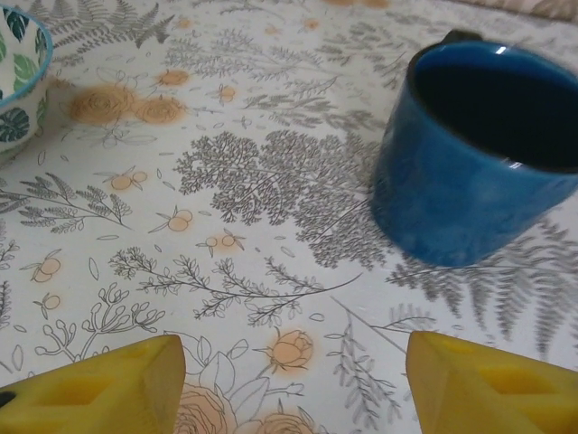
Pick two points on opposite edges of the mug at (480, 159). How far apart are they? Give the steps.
Physical span ≈ 11.4 cm
Endpoints: (446, 266), (517, 48)
Span in pixels = √((517 − 446)² + (266 − 48)²) = 229 px
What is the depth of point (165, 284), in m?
0.178
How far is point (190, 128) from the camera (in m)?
0.242
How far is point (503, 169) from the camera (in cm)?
12.6
